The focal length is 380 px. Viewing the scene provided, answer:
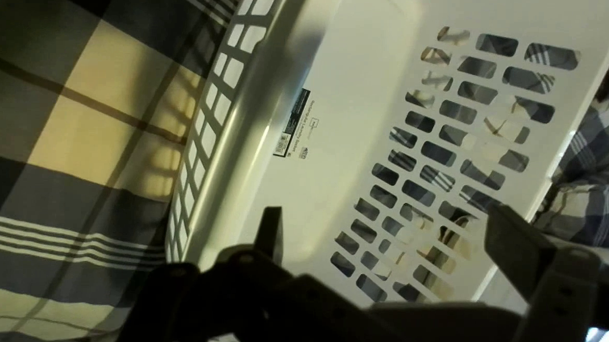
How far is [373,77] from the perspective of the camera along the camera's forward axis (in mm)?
583

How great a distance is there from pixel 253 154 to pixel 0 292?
38.9 cm

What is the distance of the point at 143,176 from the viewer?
0.45 metres

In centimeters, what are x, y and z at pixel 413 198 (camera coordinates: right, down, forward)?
(17.3, 4.3, 59.8)

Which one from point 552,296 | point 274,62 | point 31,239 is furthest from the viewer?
point 31,239

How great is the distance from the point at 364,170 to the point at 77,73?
43.2cm

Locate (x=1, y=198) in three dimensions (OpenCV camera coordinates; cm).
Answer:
(-29.4, 2.6, 38.1)

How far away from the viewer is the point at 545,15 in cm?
46.5

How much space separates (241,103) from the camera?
0.790 ft

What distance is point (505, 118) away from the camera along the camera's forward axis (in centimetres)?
51.8

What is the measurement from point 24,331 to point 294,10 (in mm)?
557

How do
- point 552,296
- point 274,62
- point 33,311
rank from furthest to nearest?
1. point 33,311
2. point 274,62
3. point 552,296

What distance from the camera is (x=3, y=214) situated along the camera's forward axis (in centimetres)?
38.8

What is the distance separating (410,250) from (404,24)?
0.35m

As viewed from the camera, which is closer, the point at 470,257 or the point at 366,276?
the point at 470,257

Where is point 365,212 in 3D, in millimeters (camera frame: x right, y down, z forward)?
(103, 71, 643)

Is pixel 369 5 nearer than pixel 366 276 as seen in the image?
Yes

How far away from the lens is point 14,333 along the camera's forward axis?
522mm

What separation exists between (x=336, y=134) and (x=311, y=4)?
0.37 meters

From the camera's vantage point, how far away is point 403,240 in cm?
59.7

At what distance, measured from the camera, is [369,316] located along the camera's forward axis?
8.3 cm

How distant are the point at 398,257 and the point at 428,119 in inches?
8.78

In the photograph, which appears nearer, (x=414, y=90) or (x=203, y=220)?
(x=203, y=220)
